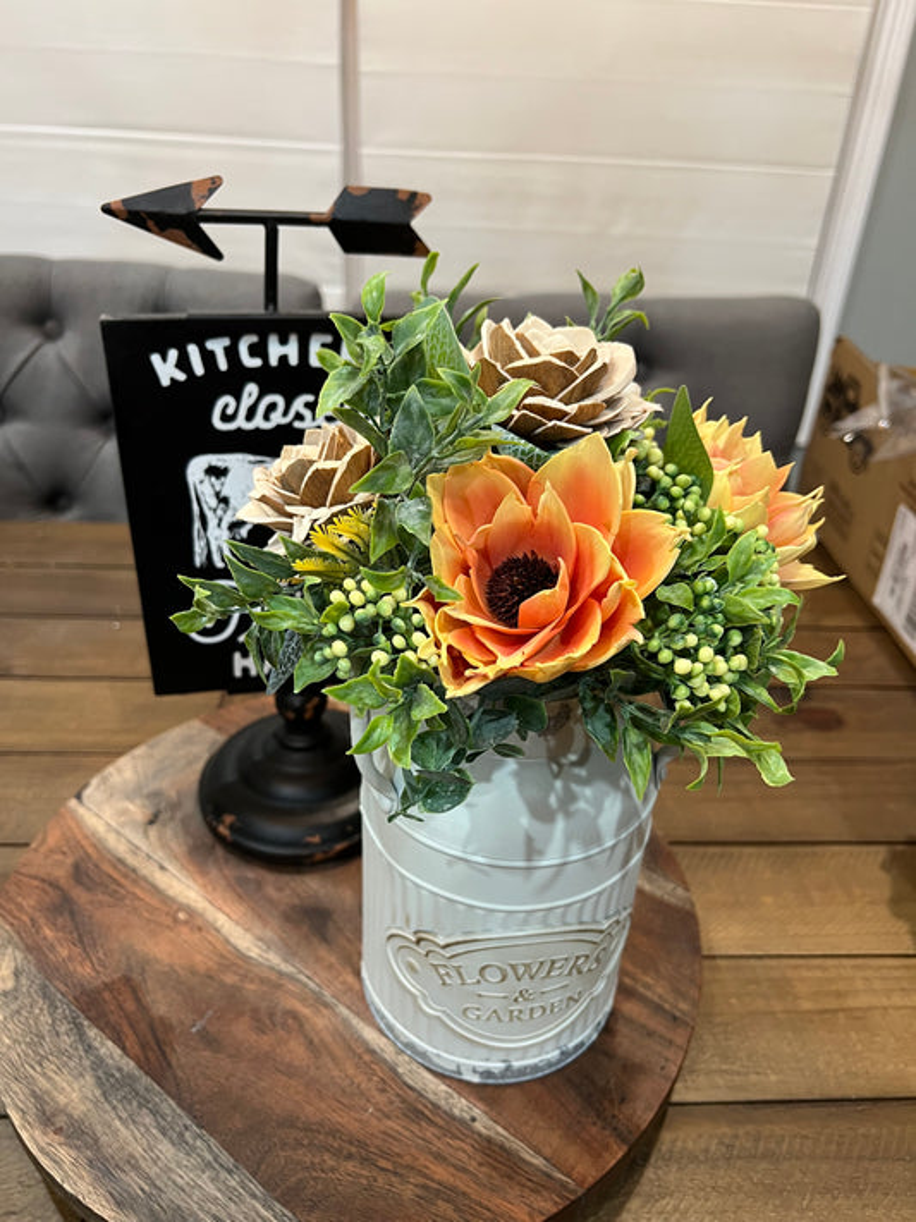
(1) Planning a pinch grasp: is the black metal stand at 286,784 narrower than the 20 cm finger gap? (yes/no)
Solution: Yes.
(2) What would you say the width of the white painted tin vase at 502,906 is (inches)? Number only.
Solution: 5.7
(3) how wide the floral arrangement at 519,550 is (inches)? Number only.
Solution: 10.6
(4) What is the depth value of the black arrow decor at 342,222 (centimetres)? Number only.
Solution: 80.7
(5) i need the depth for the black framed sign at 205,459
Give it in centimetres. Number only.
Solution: 85.4
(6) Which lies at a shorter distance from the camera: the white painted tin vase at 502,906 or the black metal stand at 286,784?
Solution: white painted tin vase
